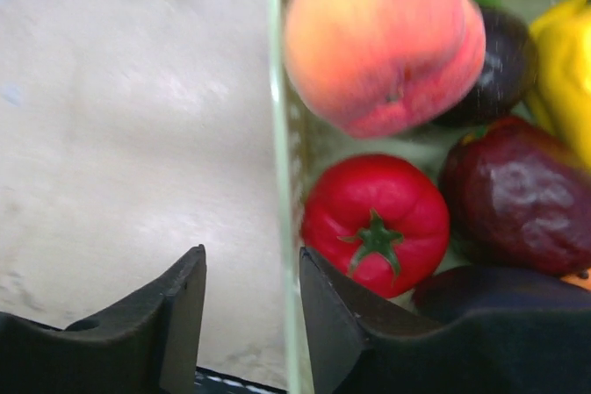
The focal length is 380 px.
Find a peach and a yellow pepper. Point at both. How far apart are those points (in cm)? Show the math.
Peach: pixel (385, 37), depth ≈ 12.7 cm
Yellow pepper: pixel (574, 96), depth ≈ 17.7 cm
Difference in the image plane ≈ 10.6 cm
Depth difference = 17.7 − 12.7 = 5.0 cm
Total distance = √(difference in the image plane² + depth difference²) = √(10.6² + 5.0²) = 11.7 cm
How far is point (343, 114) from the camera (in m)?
0.154
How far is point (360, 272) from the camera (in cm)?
19.9
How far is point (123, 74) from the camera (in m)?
0.263
